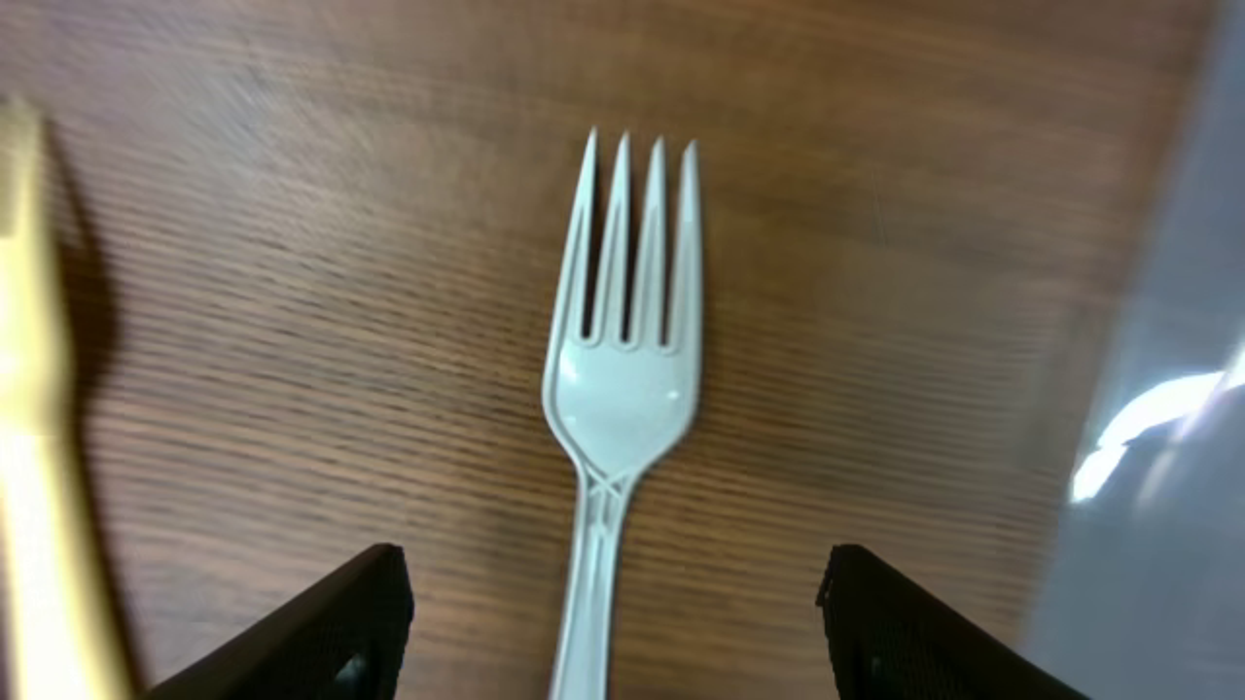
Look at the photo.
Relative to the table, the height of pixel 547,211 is 0.000 m.
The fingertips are 0.033 m off the table.
